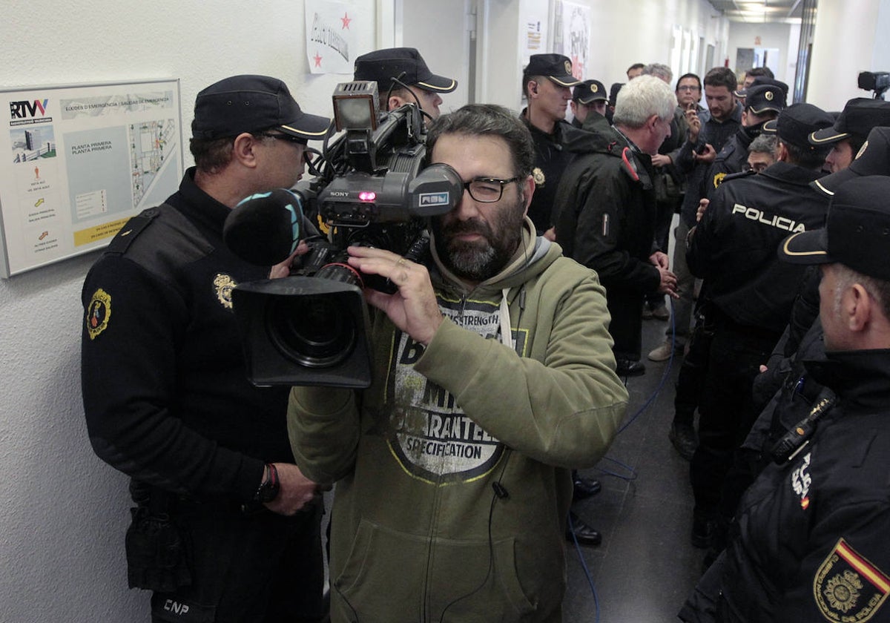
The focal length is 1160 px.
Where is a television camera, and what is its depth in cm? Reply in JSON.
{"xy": [343, 217], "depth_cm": 178.0}
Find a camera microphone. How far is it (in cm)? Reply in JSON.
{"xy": [264, 227], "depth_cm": 171.7}
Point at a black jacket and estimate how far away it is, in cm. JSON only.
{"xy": [177, 356], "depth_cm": 230.8}
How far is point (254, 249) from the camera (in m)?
1.73
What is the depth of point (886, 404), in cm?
192.3
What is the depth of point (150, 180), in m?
2.54
